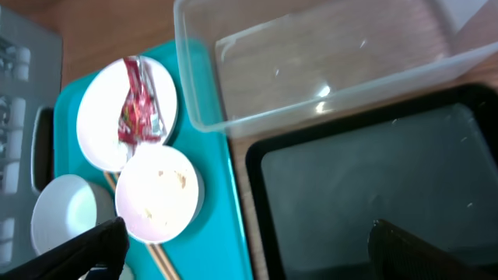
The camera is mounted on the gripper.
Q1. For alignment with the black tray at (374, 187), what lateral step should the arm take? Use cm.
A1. 14.7 cm to the right

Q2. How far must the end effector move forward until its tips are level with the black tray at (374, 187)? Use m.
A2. 0.172 m

